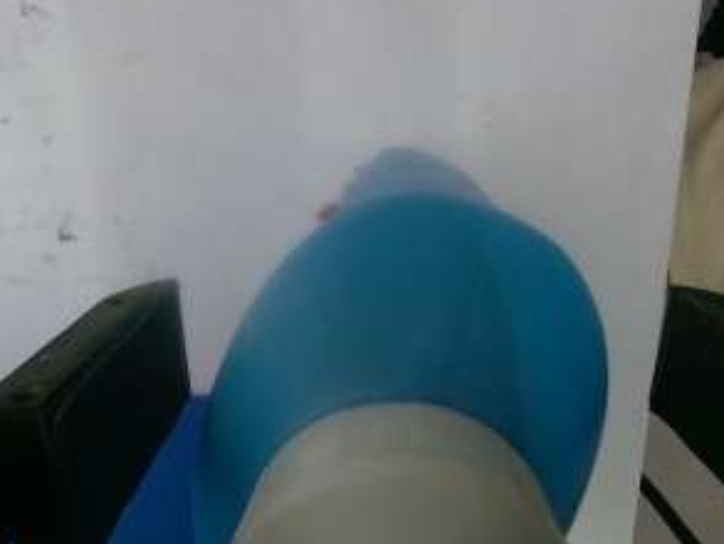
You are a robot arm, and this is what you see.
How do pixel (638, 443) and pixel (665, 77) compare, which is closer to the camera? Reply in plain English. Between pixel (638, 443) and pixel (665, 77), the one closer to the camera is pixel (665, 77).
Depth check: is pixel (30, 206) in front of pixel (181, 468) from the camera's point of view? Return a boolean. false
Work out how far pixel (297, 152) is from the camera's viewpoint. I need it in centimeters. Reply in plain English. The camera depth at pixel (297, 152) is 21.0 cm.
